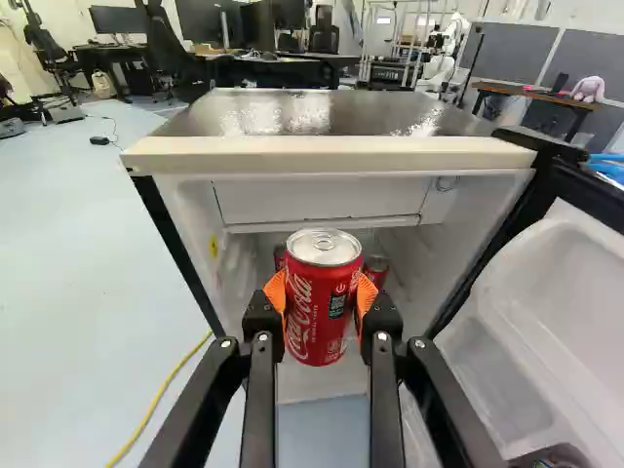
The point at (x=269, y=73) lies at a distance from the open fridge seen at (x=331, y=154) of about 6 feet.
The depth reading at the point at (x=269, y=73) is 6 feet.
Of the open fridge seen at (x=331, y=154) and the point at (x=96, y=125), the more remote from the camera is the point at (x=96, y=125).
